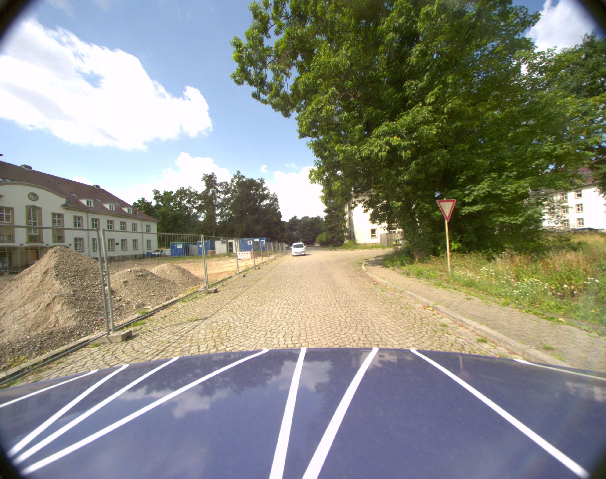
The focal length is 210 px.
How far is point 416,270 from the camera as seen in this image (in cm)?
973

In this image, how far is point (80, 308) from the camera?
17.1ft

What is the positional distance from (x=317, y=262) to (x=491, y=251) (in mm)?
11521

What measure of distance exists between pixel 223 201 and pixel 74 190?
29.2m

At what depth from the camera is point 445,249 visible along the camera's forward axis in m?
9.57

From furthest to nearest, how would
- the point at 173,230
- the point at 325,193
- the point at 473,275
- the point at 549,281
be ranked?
1. the point at 173,230
2. the point at 325,193
3. the point at 473,275
4. the point at 549,281

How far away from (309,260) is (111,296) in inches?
646

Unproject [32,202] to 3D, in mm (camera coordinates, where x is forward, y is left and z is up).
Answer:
(30265, 38597, 5637)

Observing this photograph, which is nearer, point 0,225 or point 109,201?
point 0,225

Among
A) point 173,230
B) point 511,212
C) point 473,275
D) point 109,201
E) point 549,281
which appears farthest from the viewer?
point 173,230

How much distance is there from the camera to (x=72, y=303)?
527 cm

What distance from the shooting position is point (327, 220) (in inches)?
1912

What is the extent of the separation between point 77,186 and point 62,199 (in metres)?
11.8

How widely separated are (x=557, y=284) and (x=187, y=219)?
8578cm

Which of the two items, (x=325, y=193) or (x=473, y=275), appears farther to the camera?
(x=325, y=193)

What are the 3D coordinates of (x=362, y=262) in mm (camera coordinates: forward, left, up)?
(17483, -4773, -1696)

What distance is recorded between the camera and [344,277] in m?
10.2

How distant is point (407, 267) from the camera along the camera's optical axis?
9.89 m

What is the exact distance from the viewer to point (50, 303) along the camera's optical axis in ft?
16.2

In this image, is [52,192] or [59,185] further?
[59,185]

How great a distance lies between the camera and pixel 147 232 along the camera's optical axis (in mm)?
52133

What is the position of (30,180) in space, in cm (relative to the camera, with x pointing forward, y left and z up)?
(3385, 4362, 968)

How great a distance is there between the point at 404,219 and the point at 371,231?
39.3m
